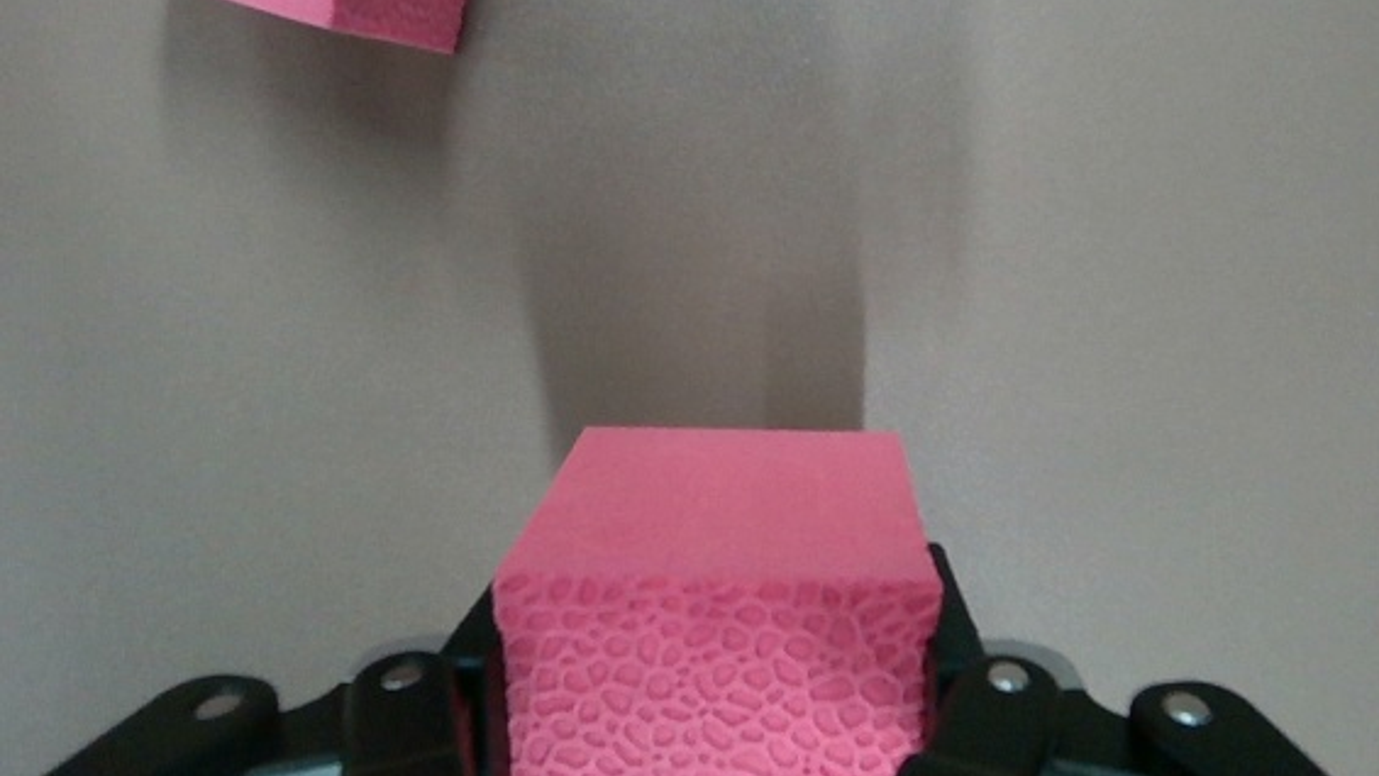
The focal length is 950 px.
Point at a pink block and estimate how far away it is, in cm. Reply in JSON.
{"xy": [718, 596], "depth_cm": 12.1}
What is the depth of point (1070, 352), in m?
0.21
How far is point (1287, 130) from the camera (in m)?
0.20
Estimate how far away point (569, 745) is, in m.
0.12
